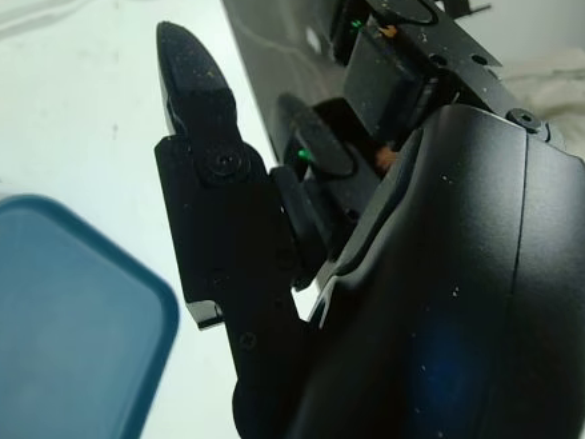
farther item, pixel (176, 362) vs pixel (413, 438) = pixel (176, 362)
pixel (156, 135) depth = 14 in
tray pixel = (27, 363)
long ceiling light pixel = no long ceiling light in view
